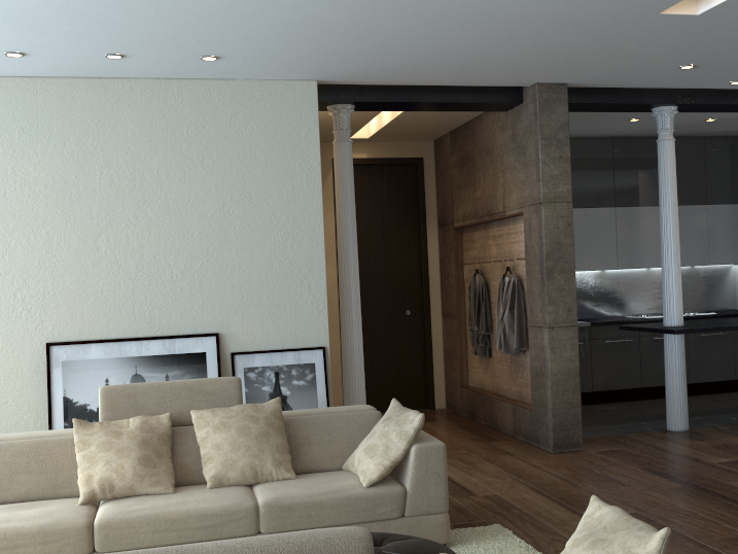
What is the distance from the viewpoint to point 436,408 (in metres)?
10.1

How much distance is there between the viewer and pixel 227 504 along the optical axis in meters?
4.61

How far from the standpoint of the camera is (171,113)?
6711 millimetres

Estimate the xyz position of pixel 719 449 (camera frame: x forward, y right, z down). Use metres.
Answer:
(7.10, 2.79, 1.37)

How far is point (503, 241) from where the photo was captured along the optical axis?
848 centimetres

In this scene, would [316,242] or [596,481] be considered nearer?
[596,481]

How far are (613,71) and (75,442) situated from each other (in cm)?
473

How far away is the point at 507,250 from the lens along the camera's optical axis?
8.38 metres

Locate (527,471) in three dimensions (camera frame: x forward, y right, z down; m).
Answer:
(6.71, 1.18, 1.44)

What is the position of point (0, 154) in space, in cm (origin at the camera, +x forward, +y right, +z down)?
(646, -254, -84)

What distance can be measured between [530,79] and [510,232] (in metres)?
1.60

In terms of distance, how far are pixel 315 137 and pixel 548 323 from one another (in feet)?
7.76

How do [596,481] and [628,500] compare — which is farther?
[596,481]

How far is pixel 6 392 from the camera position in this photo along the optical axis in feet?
21.1

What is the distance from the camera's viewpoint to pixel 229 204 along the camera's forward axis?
6.79 metres

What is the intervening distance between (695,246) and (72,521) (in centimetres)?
824

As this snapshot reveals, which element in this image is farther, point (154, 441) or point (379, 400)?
point (379, 400)

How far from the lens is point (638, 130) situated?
393 inches

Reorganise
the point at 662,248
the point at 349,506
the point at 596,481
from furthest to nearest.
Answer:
the point at 662,248, the point at 596,481, the point at 349,506

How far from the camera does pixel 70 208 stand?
655cm

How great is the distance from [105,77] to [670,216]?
4.85 metres

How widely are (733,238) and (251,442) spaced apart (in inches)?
303

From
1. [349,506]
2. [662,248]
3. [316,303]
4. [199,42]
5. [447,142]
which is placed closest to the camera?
[349,506]
